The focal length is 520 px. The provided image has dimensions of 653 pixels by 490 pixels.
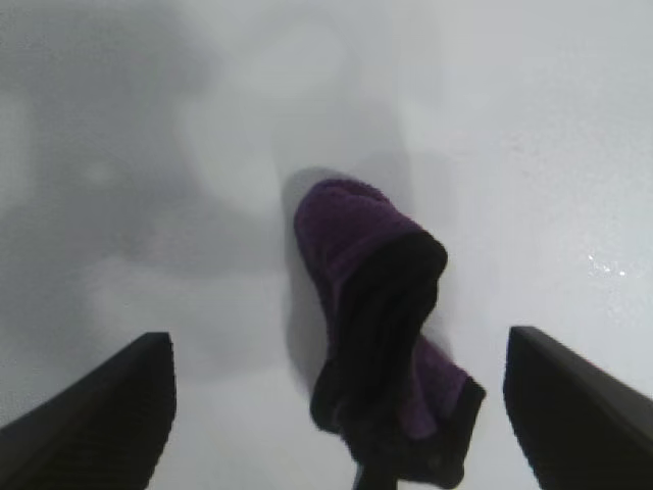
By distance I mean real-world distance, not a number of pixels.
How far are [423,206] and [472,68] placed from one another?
0.045 m

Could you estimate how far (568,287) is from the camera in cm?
17.2

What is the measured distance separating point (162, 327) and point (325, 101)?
9.9cm

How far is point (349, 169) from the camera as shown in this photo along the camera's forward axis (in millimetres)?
173

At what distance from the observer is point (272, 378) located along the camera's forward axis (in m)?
0.189

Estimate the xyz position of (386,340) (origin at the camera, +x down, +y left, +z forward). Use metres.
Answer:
(0.029, -0.015, 0.143)

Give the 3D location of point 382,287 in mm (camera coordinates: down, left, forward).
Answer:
(14, -14, 141)

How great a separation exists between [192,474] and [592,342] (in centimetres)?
15.0

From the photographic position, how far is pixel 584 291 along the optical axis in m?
0.172

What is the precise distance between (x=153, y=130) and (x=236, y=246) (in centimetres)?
4.8

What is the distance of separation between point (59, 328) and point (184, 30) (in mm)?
116

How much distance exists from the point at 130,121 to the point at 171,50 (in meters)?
0.028

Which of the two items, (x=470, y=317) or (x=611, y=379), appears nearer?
(x=611, y=379)

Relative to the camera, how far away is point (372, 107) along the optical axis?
168 millimetres

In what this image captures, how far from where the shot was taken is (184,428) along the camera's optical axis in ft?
0.641

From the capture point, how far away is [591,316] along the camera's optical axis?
0.173 meters

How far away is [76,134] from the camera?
0.180 metres

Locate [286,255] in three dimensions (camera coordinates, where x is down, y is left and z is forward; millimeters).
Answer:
(8, 15, 180)

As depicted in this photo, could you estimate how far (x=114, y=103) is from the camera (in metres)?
0.177

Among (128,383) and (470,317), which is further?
(470,317)

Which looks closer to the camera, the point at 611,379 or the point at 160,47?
the point at 611,379
